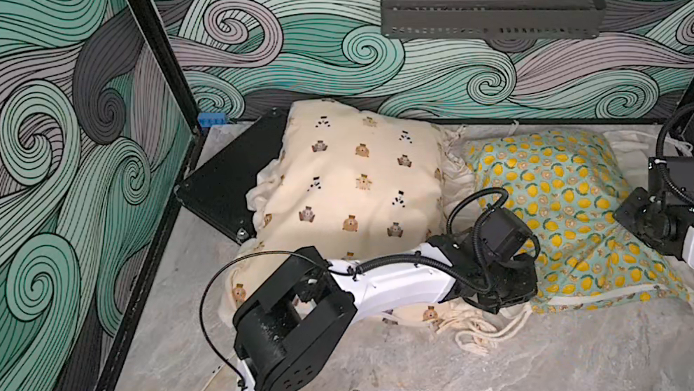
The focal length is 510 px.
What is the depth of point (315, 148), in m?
0.963
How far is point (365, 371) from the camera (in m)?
0.860
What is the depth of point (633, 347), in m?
0.887
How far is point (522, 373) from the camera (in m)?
0.859
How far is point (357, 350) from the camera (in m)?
0.879
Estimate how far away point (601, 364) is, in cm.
86.9
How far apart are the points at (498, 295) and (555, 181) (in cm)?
31.0
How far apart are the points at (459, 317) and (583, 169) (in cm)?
36.9
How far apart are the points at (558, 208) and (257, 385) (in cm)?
65.1
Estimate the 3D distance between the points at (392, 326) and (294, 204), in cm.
27.7
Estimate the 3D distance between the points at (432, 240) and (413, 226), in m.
0.279
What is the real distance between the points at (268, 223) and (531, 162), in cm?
51.9
